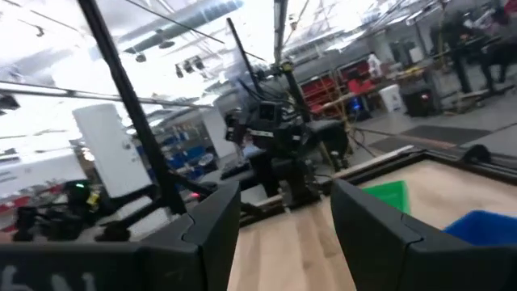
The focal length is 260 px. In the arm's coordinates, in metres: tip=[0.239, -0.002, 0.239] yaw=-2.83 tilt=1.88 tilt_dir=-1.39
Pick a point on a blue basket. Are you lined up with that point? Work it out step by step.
Blue basket: pixel (485, 229)
Where the gripper would land if lowered straight down: below the image
Gap right in the image ≈ 0.219 m
Gap up in the image ≈ 0.213 m
Image right, in the arm's axes = (cos(yaw), sin(yaw)) = (cos(-2.83), sin(-2.83)) = (-0.952, -0.307)
Image up, in the arm's axes = (-sin(yaw), cos(yaw)) = (0.307, -0.952)
Move = gap right * image right + gap up * image up = 0.219 * (-0.952, -0.307) + 0.213 * (0.307, -0.952) = (-0.143, -0.270) m
Goal = tip + move = (0.239, -0.002) + (-0.143, -0.270) = (0.096, -0.272) m
Distance to move = sqrt((-0.143)^2 + (-0.270)^2) = 0.306 m
Lined up (within 0.02 m)? 0.306 >= 0.02, so no
